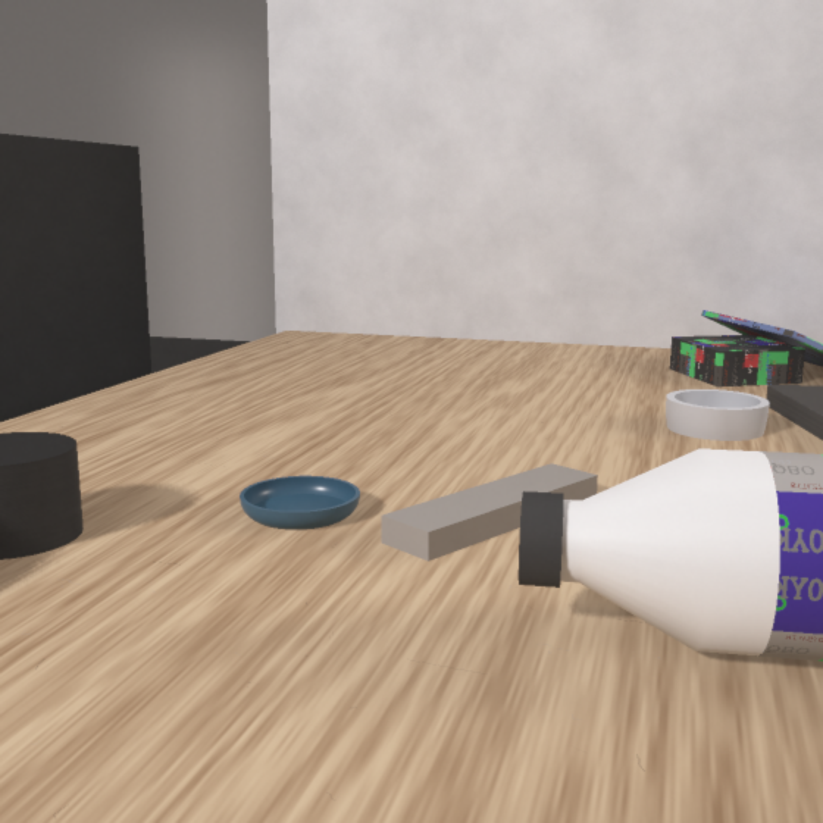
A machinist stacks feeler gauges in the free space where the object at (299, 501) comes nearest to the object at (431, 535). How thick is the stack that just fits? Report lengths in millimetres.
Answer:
26
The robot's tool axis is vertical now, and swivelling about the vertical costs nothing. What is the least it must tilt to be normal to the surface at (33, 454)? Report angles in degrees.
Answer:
2
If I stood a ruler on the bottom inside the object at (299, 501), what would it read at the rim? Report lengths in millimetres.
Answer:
8
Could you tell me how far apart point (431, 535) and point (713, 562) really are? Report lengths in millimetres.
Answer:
127
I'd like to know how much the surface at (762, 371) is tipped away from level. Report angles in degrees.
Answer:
90
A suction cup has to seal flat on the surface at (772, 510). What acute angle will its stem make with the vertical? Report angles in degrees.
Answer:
47
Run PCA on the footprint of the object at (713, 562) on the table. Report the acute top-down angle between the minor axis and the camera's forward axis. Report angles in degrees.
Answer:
9
